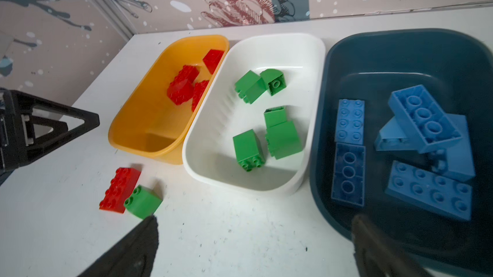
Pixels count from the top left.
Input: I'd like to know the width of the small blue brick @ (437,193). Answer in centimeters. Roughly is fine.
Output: 3cm
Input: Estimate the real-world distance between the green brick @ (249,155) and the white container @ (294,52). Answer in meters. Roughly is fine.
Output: 0.19m
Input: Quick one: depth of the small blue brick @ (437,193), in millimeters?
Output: 188mm
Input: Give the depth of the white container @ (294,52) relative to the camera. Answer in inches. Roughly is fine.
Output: 13in
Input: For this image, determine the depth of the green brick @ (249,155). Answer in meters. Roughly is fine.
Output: 0.26m
